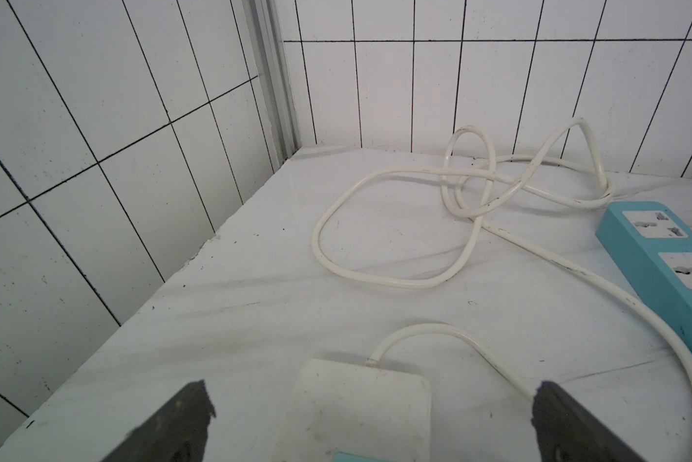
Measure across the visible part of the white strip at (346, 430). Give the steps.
True size ≈ 7.3 cm
Edge pixels: (281, 430), (430, 432)
Size in pixels = √((430 − 281)² + (432 − 430)²) = 149 px
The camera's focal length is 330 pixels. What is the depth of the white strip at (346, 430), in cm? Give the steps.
Depth = focal length × true size ÷ size in pixels = 330 × 7.3 ÷ 149 = 16.2 cm
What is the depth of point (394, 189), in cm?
37.3
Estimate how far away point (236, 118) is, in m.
0.426
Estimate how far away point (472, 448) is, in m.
0.176
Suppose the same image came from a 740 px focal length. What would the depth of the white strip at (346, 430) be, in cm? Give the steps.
Depth = focal length × true size ÷ size in pixels = 740 × 7.3 ÷ 149 = 36.3 cm
